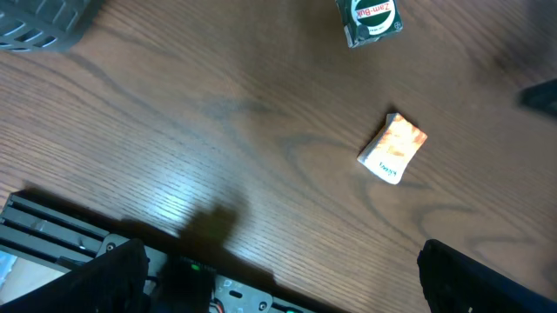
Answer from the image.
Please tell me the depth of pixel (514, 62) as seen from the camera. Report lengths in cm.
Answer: 38.8
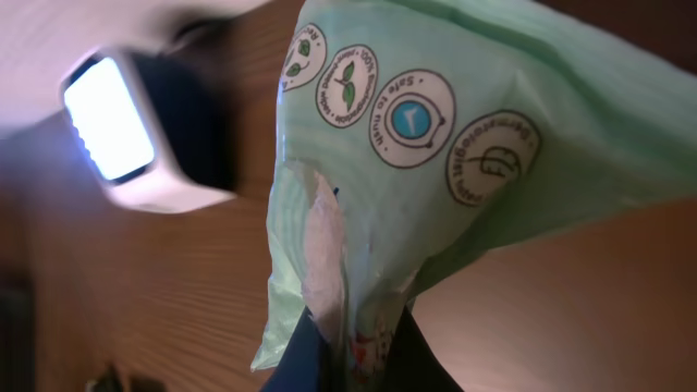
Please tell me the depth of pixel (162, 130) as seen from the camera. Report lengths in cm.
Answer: 24.4
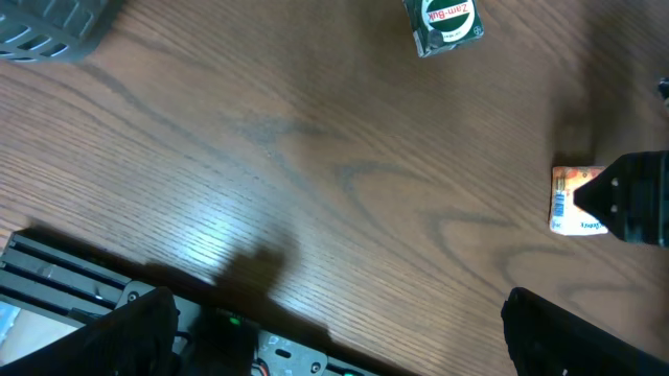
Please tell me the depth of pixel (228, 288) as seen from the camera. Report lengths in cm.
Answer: 34.1
